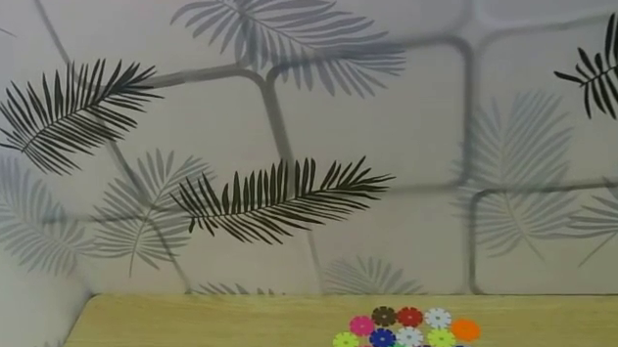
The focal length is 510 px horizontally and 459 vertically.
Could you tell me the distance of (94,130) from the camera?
0.557 m

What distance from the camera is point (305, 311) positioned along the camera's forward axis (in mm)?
697

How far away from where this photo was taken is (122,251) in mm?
704

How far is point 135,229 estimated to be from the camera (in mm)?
668

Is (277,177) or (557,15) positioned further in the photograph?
(277,177)

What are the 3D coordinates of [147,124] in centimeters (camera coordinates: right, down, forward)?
(-18.0, -6.1, 54.8)

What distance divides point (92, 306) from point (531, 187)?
64.4 centimetres

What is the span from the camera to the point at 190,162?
0.583 m

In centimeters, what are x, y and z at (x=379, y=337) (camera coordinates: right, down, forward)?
(8.9, 23.2, 64.9)

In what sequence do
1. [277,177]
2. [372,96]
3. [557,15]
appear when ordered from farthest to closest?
1. [277,177]
2. [372,96]
3. [557,15]

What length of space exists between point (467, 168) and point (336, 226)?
17.4 cm

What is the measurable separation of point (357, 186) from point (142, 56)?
280 mm

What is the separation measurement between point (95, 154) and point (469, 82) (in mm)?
418

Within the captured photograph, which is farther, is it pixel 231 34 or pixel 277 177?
pixel 277 177

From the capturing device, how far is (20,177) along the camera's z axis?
0.618m

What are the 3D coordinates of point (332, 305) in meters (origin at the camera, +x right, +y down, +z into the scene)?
(0.031, 0.202, 0.700)

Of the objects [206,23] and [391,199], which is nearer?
[206,23]

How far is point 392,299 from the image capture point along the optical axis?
0.699m

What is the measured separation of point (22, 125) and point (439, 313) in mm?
572

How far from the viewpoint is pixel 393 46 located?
474 mm

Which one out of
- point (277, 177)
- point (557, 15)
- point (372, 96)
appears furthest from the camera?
point (277, 177)

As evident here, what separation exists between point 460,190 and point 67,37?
45.3 cm

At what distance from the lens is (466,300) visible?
2.238 ft
